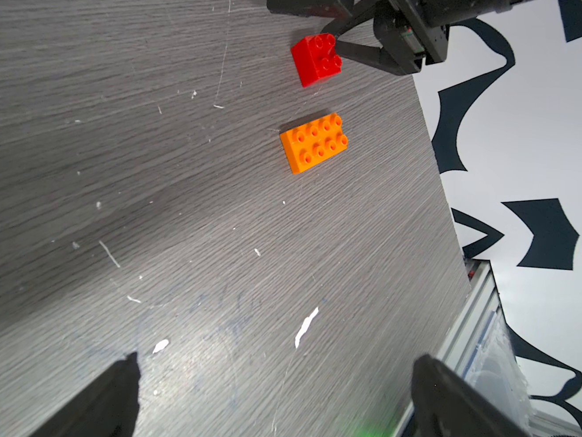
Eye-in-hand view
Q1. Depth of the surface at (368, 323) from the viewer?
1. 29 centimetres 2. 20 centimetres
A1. 1

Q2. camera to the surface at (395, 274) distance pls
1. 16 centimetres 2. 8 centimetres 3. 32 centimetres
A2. 3

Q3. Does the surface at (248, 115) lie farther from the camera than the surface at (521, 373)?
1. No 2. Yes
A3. 1

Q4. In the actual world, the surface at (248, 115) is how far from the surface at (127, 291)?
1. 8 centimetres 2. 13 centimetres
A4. 2

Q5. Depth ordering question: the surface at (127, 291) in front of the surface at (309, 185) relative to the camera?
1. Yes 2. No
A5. 1

